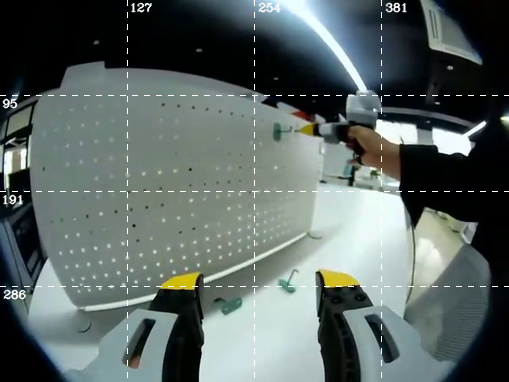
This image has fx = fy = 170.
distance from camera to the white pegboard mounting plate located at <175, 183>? 243 millimetres
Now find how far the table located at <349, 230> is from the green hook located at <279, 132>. 472 millimetres
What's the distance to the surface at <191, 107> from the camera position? 233 millimetres
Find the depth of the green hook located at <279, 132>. 382 millimetres
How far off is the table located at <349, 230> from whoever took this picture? 588 millimetres
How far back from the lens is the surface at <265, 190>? 386 millimetres
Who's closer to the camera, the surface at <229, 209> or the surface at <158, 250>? the surface at <158, 250>
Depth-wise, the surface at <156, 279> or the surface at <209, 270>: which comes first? the surface at <156, 279>
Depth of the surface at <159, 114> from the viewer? 201 millimetres
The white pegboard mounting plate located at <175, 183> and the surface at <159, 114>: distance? 112 millimetres
